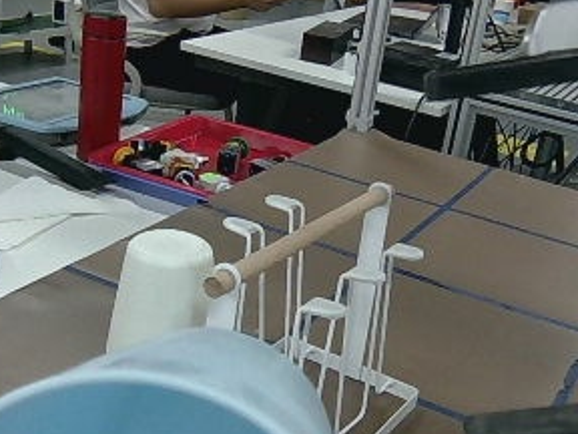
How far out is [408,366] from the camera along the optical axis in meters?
0.832

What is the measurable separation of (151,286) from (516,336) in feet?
1.476

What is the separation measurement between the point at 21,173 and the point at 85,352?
619mm

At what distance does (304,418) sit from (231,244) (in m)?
0.855

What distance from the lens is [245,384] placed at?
0.534 ft

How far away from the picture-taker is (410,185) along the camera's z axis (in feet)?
4.228

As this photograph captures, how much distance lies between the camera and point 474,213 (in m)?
1.225

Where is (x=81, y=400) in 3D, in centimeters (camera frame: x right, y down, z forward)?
(-4.5, 4.0, 20.1)

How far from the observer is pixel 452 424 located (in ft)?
2.476

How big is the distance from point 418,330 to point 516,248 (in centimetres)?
28.7

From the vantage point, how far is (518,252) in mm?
1127

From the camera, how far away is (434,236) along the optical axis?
113.7 centimetres

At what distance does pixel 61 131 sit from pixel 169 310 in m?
0.886

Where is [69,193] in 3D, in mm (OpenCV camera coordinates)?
(-302, -31, 1283)

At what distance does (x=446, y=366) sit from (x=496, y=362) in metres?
0.054

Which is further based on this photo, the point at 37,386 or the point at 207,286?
the point at 207,286

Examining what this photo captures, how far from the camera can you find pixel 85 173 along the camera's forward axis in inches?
51.12

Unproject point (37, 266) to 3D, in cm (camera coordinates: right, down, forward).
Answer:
(-29.1, 5.7, 107.6)

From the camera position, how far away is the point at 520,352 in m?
0.885
